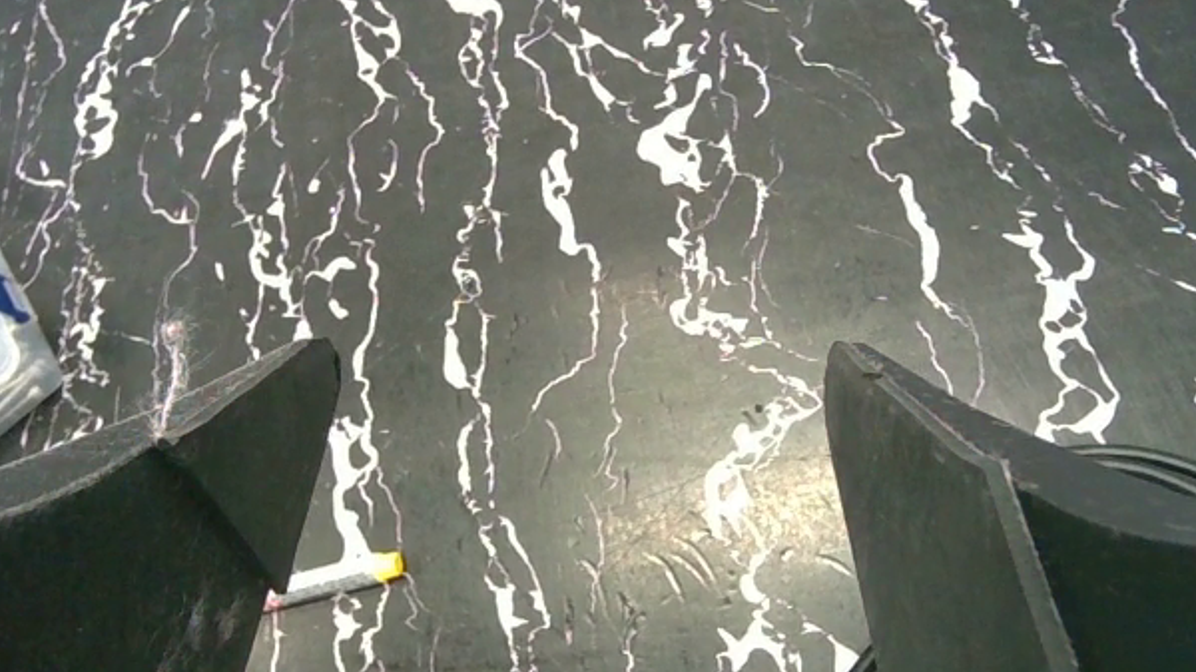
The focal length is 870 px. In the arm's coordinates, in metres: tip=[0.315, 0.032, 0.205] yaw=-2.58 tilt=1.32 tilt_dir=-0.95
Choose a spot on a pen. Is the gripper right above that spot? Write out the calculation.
Pen: pixel (339, 579)
Spot straight below the gripper: (718, 520)
Error right in the image ≈ -0.146 m
Error up in the image ≈ -0.017 m
Image right, in the arm's axes = (cos(yaw), sin(yaw)) = (cos(-2.58), sin(-2.58)) = (-0.846, -0.533)
Image up, in the arm's axes = (-sin(yaw), cos(yaw)) = (0.533, -0.846)
Move = error right × image right + error up × image up = -0.146 × (-0.846, -0.533) + (-0.017) × (0.533, -0.846) = (0.114, 0.092) m
Target = tip + move = (0.315, 0.032) + (0.114, 0.092) = (0.429, 0.124) m
Distance to move = √(0.114² + 0.092²) = 0.146 m
Lined up (within 0.02 m)? 0.146 ≥ 0.02, so no
